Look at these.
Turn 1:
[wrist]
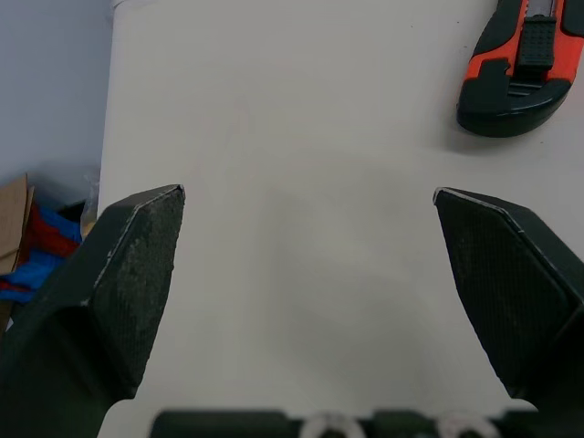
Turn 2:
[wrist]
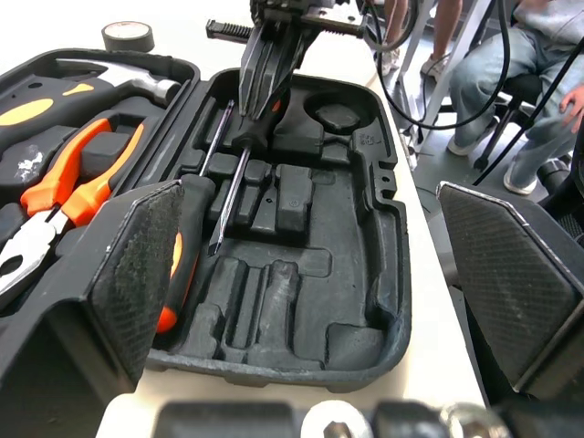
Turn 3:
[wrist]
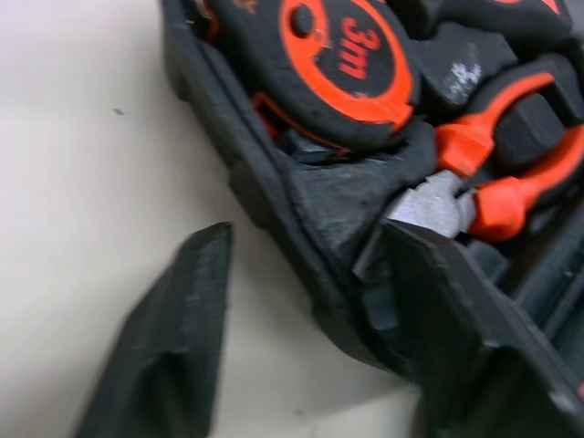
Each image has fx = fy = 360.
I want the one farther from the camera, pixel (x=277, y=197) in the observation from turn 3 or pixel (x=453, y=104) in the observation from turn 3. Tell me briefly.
Pixel (x=453, y=104) in the observation from turn 3, by depth.

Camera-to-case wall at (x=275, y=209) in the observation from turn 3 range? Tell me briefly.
9.2 centimeters from the camera.

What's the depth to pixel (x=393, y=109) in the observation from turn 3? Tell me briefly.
Somewhere near 10.9 centimeters.

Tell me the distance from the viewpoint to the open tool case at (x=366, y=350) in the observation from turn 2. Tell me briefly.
Close to 15.5 centimeters.

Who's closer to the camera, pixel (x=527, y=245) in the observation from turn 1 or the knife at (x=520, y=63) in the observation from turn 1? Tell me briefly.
Pixel (x=527, y=245) in the observation from turn 1 sits closer.

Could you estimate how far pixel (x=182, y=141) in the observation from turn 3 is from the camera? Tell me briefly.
That's 10.9 centimeters.

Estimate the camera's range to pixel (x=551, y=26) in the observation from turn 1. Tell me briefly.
13.7 centimeters, roughly.

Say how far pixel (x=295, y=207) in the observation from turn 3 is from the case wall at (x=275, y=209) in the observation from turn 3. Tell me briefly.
approx 0.5 centimeters

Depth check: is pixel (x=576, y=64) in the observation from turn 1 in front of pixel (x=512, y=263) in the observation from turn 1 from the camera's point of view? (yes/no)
no

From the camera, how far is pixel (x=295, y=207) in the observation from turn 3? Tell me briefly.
Looks like 9.3 centimeters.

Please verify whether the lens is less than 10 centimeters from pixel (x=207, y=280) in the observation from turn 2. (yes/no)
no

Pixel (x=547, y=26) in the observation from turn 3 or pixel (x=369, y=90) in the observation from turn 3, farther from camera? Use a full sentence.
Pixel (x=547, y=26) in the observation from turn 3 is the more distant one.

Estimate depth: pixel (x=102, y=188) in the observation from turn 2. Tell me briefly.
Its depth is about 20.1 centimeters.

